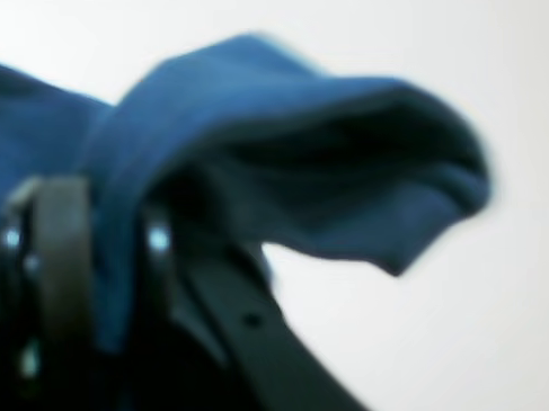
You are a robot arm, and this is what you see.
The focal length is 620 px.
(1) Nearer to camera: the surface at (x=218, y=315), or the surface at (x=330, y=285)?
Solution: When the surface at (x=218, y=315) and the surface at (x=330, y=285) are compared by distance to the camera, the closer is the surface at (x=218, y=315).
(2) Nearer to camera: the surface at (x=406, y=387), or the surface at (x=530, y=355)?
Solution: When the surface at (x=406, y=387) and the surface at (x=530, y=355) are compared by distance to the camera, the closer is the surface at (x=406, y=387).
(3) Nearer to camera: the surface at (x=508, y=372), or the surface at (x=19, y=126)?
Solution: When the surface at (x=508, y=372) and the surface at (x=19, y=126) are compared by distance to the camera, the closer is the surface at (x=19, y=126).
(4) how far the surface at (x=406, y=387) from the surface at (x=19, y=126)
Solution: The estimated distance from the surface at (x=19, y=126) to the surface at (x=406, y=387) is 206 millimetres.
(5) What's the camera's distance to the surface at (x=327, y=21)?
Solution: Seen from the camera, the surface at (x=327, y=21) lies at a depth of 351 millimetres.
